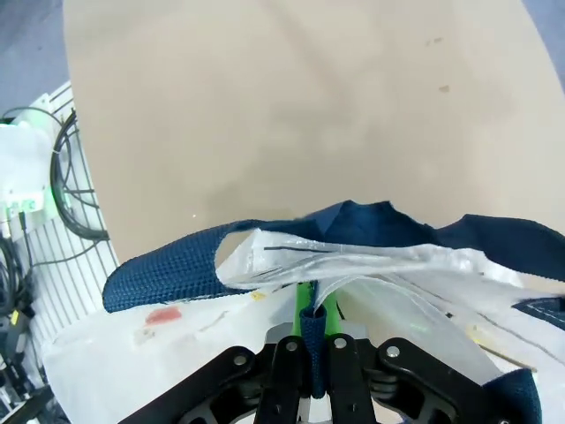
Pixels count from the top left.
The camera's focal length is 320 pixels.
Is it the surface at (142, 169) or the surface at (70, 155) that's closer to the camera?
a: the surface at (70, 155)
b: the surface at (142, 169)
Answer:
b
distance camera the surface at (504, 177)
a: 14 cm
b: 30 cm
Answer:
b
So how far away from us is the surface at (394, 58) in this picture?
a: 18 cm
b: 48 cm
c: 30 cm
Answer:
c
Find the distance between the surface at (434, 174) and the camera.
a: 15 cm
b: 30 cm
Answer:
b
